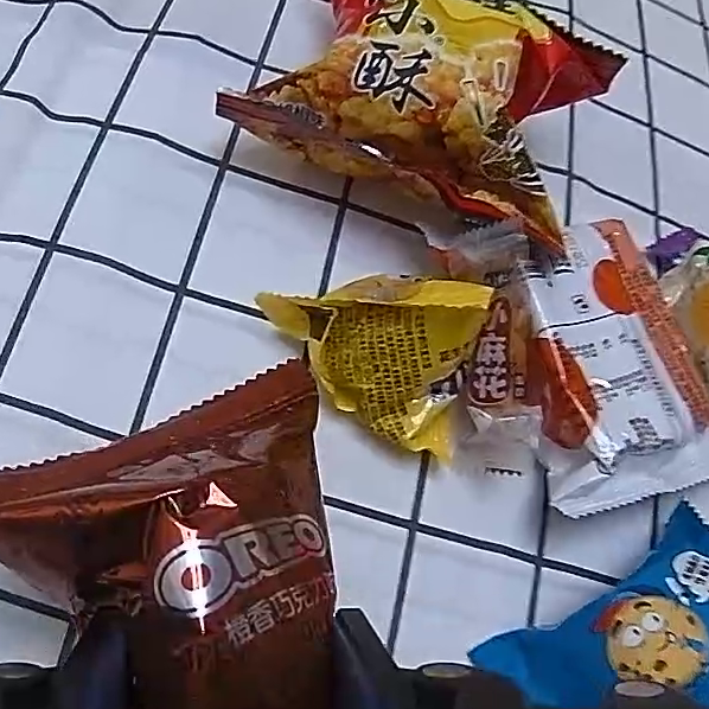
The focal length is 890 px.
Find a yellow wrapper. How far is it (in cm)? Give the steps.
Location: (387, 340)
Edges: (272, 322), (457, 370)
Size in the image = √((457 − 272)² + (370 − 322)²) = 191 px
Real size ≈ 5.1 cm
Distance from the camera = focal length × real size / size in the image = 890 × 5.1 / 191 = 23.8 cm
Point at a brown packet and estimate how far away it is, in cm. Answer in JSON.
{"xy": [189, 528], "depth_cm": 13.6}
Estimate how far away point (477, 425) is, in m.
0.229
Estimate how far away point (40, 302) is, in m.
0.234
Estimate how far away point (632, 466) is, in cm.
22.2
